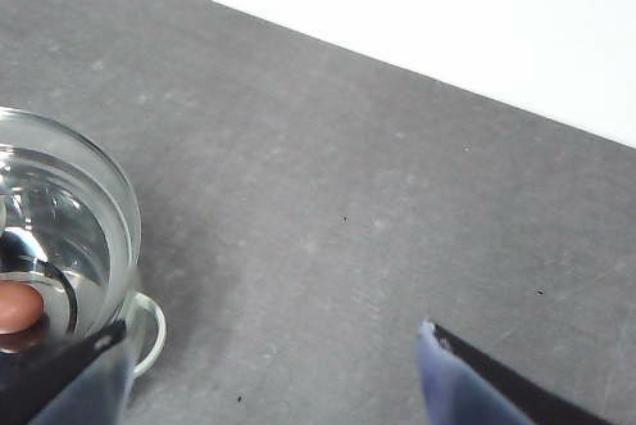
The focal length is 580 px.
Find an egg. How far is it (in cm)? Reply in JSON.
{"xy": [3, 307], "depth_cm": 43.5}
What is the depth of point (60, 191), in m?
0.47
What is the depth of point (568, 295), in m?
0.62
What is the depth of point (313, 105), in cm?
74.1
